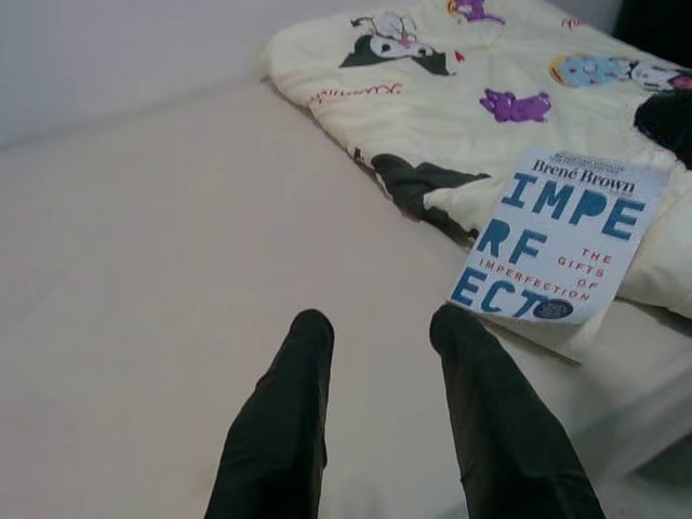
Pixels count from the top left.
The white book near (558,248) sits 17.7 in from the camera.
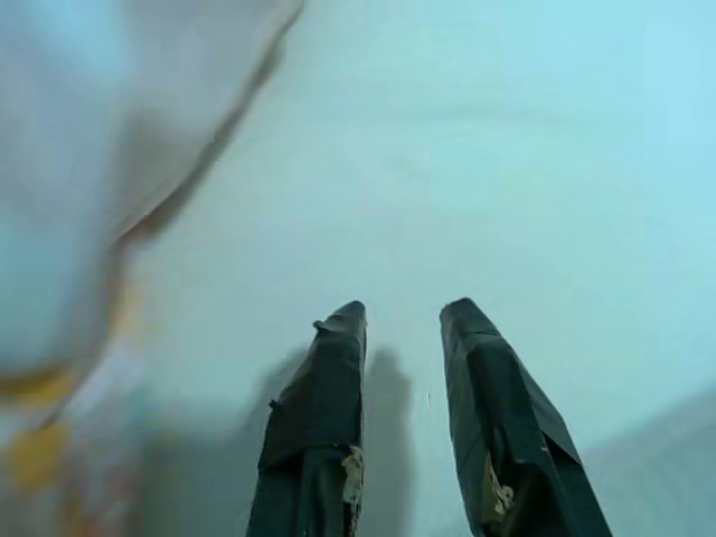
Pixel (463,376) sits 3.2 in from the camera.
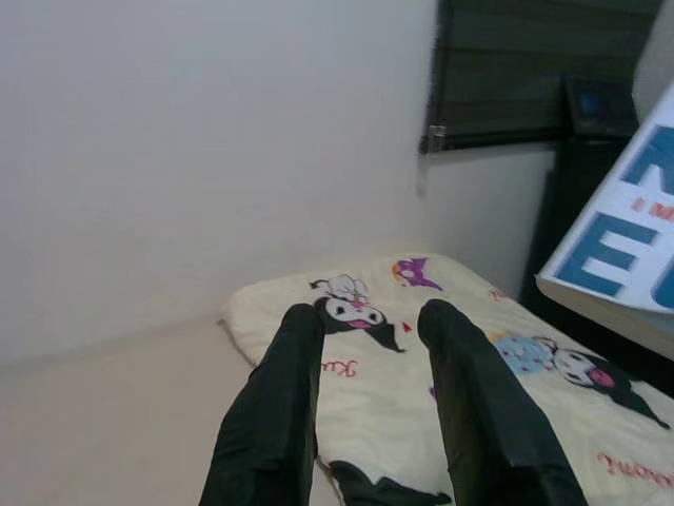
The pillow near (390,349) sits 32.3 in from the camera.
